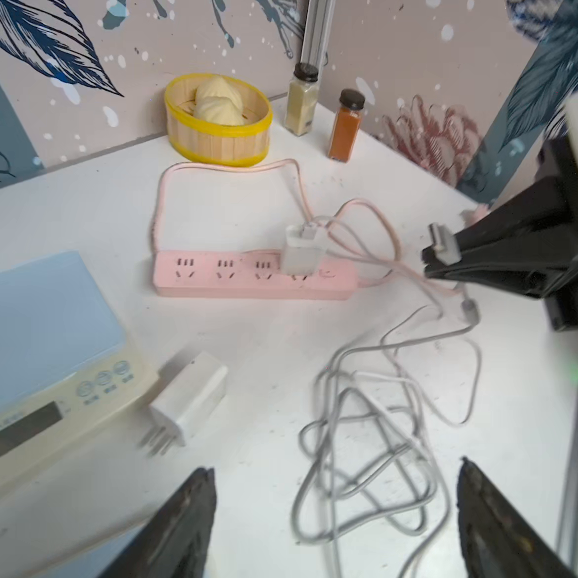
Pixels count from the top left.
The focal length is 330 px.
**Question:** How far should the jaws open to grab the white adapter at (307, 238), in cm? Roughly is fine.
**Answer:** 5 cm.

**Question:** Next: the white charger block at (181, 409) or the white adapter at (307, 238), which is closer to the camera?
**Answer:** The white charger block.

